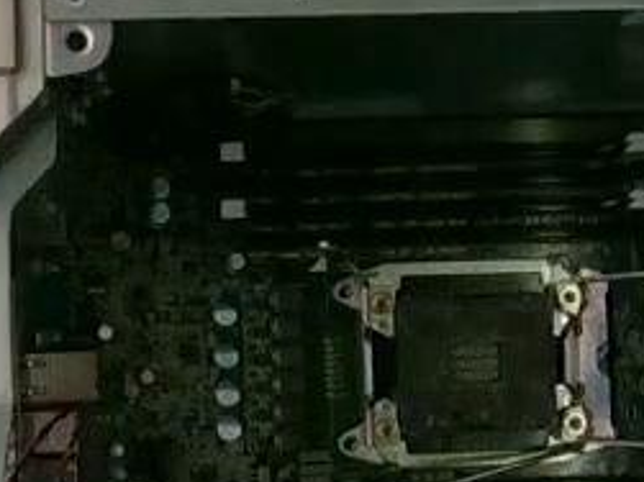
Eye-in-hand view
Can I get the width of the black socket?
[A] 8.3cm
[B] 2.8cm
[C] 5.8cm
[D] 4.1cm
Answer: [C]
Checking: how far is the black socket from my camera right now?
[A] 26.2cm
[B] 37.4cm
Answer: [B]
